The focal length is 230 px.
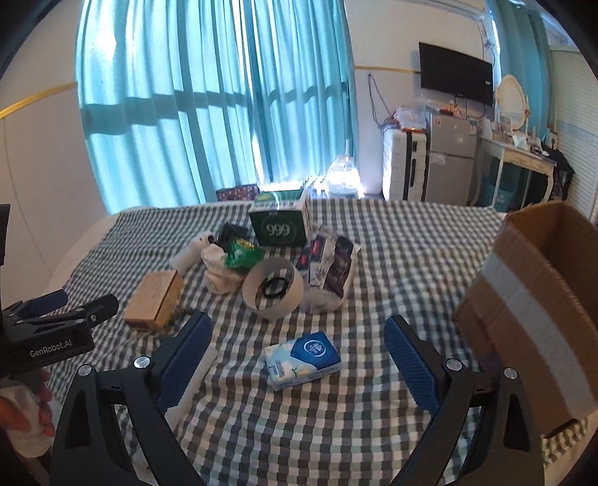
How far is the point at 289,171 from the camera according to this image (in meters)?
2.098

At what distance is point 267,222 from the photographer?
0.362 m

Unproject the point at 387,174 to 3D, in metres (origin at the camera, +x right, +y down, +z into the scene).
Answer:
(0.666, -0.576, 1.580)

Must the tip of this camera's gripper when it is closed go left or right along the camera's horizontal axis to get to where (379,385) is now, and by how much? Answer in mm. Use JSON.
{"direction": "right", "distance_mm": 80}

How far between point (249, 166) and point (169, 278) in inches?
70.55

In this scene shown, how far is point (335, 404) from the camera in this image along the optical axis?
188 millimetres

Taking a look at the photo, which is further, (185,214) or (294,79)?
(294,79)

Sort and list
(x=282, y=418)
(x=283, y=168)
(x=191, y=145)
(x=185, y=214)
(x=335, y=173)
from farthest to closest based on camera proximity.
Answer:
1. (x=283, y=168)
2. (x=335, y=173)
3. (x=191, y=145)
4. (x=185, y=214)
5. (x=282, y=418)

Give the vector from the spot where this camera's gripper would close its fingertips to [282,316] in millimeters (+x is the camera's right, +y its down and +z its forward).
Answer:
(-20, 42, 145)

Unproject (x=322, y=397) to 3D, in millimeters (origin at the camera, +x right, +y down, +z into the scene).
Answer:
(24, 145, 196)

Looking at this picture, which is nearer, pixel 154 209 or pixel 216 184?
pixel 154 209

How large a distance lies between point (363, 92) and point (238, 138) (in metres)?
1.079

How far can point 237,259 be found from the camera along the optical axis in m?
0.332

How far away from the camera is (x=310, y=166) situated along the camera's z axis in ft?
6.634

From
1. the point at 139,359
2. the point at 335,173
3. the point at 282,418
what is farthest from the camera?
the point at 335,173

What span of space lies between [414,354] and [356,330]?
189mm

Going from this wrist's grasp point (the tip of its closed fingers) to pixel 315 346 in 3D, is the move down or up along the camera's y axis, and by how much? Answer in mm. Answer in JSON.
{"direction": "down", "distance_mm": 62}

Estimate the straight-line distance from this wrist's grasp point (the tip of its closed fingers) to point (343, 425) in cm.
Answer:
13.9

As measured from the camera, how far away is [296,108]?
1717 mm

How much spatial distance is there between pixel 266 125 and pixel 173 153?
111.0 centimetres

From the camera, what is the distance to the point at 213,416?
18.3cm

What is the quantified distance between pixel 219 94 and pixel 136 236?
4.528ft

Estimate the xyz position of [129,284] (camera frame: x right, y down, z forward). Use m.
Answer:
(-0.325, 0.065, 0.357)

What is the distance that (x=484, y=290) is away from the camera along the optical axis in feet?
0.599

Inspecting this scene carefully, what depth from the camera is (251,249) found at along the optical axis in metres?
0.363

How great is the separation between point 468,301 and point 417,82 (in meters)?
1.911
